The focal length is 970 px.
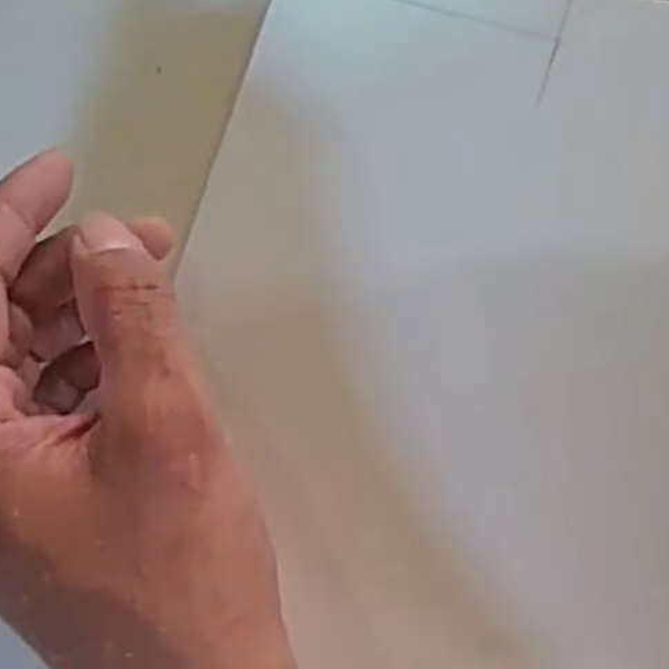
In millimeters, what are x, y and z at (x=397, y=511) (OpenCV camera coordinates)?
(17, 48, 269)

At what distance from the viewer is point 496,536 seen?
268 millimetres

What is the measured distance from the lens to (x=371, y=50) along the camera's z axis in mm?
273

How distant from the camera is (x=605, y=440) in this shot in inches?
10.57

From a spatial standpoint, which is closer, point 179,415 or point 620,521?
point 179,415

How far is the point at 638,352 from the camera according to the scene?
267 mm

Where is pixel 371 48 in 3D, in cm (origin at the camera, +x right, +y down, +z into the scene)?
(1.1, -8.2, 27.3)

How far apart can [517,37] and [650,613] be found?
15.9 centimetres

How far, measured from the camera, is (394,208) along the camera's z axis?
0.893 feet

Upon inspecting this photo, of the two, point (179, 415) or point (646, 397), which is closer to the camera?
point (179, 415)

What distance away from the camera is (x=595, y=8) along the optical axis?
0.887 feet

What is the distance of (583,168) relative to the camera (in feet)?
0.883

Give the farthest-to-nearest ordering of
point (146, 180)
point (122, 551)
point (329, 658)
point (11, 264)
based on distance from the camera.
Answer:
point (146, 180), point (329, 658), point (11, 264), point (122, 551)

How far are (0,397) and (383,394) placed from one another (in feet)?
0.337

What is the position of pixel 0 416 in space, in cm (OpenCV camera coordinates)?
(-7.5, 1.8, 21.7)

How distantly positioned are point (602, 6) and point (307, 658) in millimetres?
195

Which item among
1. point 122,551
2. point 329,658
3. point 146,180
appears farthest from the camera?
point 146,180

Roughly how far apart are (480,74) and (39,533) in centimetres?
16.9

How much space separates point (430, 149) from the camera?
0.273m

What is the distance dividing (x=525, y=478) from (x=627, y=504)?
27mm

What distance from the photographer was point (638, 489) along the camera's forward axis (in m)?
0.265

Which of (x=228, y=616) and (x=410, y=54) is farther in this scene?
(x=410, y=54)

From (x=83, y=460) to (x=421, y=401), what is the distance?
3.89 inches
